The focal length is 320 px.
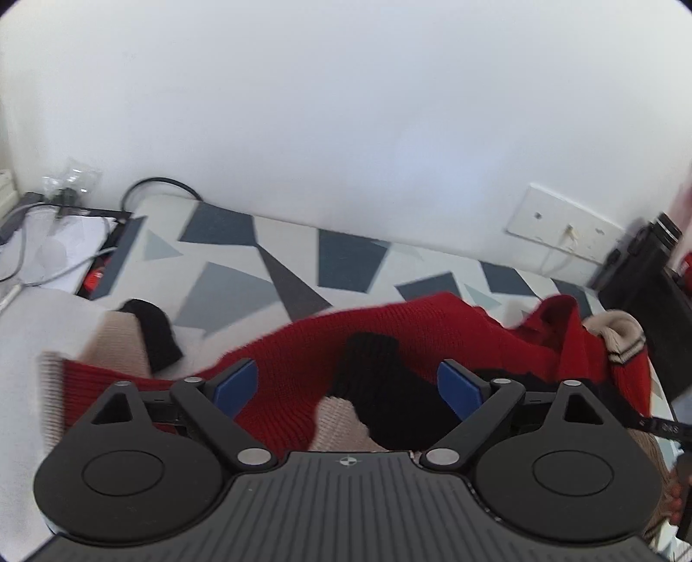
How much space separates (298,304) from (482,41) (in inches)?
15.44

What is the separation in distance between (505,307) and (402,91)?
1.087 feet

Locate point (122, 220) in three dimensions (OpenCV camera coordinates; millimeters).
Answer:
(-334, -106, 389)

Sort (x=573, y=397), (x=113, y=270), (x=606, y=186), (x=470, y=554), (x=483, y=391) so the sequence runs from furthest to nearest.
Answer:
(x=606, y=186), (x=113, y=270), (x=483, y=391), (x=573, y=397), (x=470, y=554)

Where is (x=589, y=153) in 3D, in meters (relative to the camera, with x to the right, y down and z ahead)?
(0.371, -0.212, 0.358)

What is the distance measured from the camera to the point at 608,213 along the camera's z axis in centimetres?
43.0

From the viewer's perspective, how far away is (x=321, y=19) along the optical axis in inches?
10.50

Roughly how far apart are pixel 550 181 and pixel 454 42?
25.0 cm

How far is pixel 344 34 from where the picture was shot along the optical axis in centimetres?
28.2

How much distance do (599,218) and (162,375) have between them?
0.678 metres

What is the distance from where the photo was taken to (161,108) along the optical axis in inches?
12.56

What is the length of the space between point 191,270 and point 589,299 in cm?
70.1

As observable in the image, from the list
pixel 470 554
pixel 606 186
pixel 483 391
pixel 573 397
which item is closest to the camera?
pixel 470 554

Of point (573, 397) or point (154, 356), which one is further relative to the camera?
point (154, 356)

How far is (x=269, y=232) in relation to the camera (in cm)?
42.6

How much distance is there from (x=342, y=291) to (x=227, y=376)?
275 mm

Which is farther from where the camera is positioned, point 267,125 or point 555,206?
point 555,206

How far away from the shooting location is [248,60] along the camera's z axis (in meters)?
0.295

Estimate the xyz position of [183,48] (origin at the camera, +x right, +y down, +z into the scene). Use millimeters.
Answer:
(-197, -292, 269)

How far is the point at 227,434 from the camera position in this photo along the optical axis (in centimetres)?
6.9

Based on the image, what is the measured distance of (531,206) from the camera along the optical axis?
43.3cm

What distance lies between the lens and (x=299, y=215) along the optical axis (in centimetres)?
44.9

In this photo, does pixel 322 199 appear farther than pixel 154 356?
Yes
